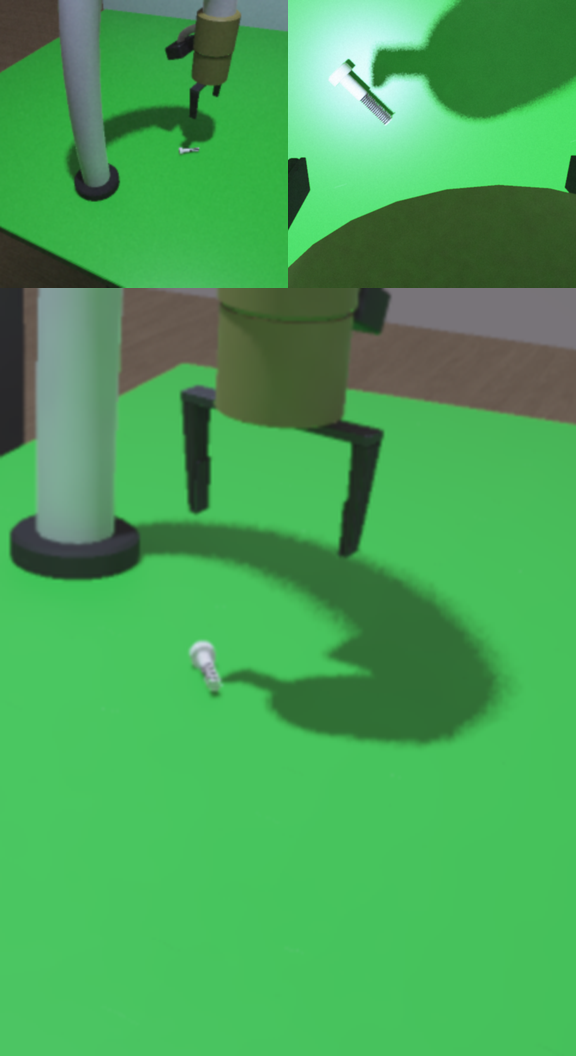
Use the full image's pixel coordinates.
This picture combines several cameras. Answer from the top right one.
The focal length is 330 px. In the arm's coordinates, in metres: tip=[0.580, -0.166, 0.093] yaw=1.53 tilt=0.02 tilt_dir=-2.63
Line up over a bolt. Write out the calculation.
Bolt: pixel (359, 92)
Spot straight below the gripper: (427, 101)
Gap right in the image ≈ -0.041 m
Gap up in the image ≈ 0.008 m
Image right, in the arm's axes = (cos(yaw), sin(yaw)) = (cos(1.53), sin(1.53)) = (0.041, 0.999)
Image up, in the arm's axes = (-sin(yaw), cos(yaw)) = (-0.999, 0.041)
Move = gap right × image right + gap up × image up = -0.041 × (0.041, 0.999) + 0.008 × (-0.999, 0.041) = (-0.010, -0.041) m
Target = tip + move = (0.580, -0.166) + (-0.010, -0.041) = (0.570, -0.207) m
Distance to move = √((-0.010)² + (-0.041)²) = 0.042 m
Lined up before moving (within 0.02 m)? 0.042 ≥ 0.02, so no
